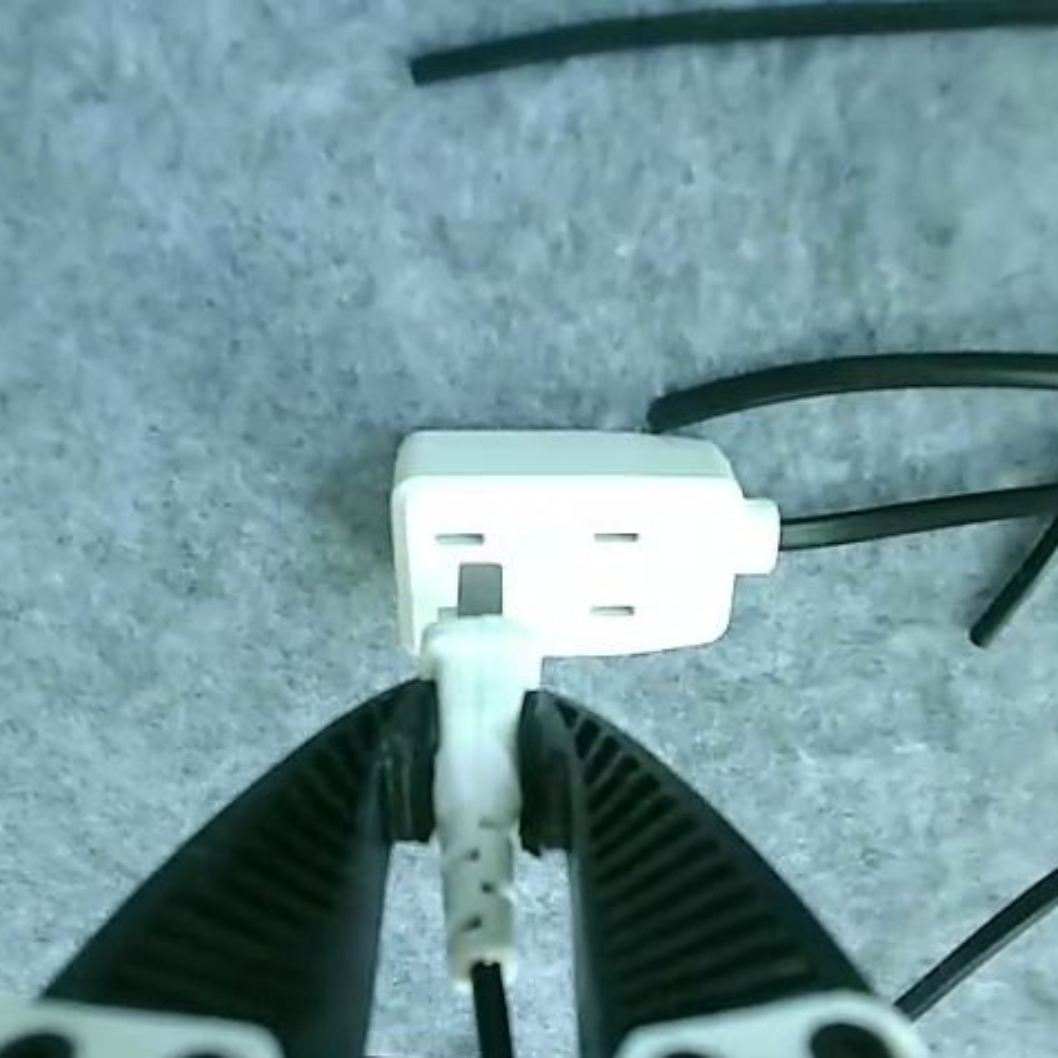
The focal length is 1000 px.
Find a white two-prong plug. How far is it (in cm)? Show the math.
Pixel: (476, 745)
Edge pixels: (480, 616), (480, 963)
Span in the image = 963 - 616 = 347 px
Real span ≈ 4.1 cm
Depth = focal length · real span / span in the image = 1000 · 4.1 / 347 = 11.8 cm
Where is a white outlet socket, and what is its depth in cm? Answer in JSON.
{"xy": [574, 545], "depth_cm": 14.1}
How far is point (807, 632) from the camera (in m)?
0.171
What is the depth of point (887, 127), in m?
0.134
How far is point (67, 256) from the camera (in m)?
0.147
